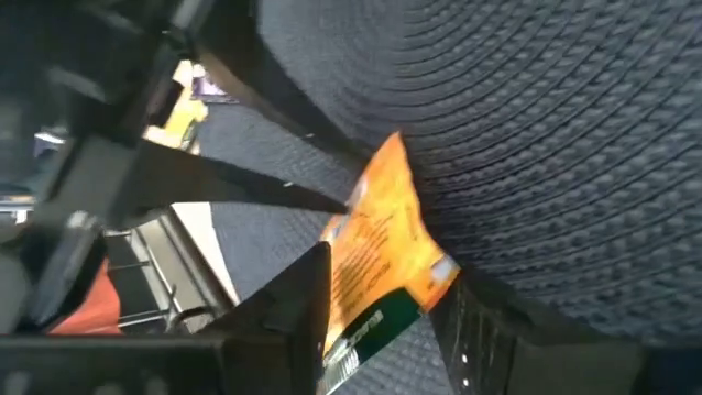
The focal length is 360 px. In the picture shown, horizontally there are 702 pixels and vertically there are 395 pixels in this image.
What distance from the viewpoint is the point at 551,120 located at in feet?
0.31

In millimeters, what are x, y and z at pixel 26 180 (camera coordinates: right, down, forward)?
(-95, -5, 103)

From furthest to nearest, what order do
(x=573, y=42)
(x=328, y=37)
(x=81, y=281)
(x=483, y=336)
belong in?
(x=328, y=37)
(x=81, y=281)
(x=573, y=42)
(x=483, y=336)

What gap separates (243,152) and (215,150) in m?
0.04

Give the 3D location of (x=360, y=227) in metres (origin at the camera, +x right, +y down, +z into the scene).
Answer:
(0.003, 0.011, 0.129)

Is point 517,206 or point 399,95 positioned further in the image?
point 399,95

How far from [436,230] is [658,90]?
0.07 meters

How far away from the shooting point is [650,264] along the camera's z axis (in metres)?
0.08

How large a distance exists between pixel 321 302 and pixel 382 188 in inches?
2.27

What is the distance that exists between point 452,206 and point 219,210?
0.18 m

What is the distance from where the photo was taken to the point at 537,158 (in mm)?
96

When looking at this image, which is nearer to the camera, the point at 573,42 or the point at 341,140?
the point at 573,42

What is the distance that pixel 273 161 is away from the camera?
0.643ft

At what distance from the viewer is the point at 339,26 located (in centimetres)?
15.9

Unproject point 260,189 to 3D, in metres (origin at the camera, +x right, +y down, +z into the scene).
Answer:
(-0.035, -0.003, 0.139)

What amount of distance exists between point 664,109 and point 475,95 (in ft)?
0.15

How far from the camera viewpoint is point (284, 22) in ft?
0.62

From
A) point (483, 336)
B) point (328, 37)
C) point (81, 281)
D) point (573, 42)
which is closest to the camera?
point (483, 336)

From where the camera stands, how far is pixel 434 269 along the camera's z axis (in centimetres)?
9.4

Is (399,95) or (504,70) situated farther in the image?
(399,95)

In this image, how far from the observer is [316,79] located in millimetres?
170

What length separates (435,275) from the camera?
9.3cm

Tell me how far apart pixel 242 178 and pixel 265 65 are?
0.04 metres
